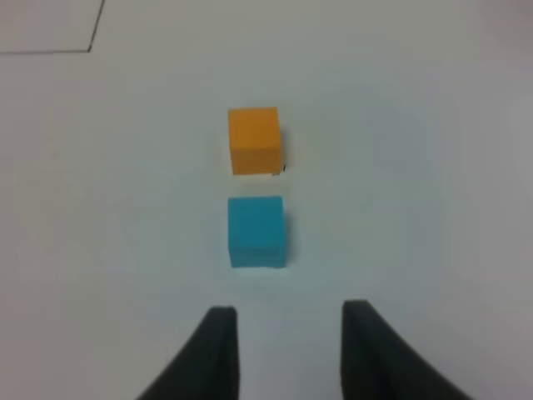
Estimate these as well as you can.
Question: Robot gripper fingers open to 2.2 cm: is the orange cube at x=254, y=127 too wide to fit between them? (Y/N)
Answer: Y

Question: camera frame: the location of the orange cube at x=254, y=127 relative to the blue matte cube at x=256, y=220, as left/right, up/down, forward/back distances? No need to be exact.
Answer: Left: 0 cm, then up: 7 cm, then forward: 4 cm

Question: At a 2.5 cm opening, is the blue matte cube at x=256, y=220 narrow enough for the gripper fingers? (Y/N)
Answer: N

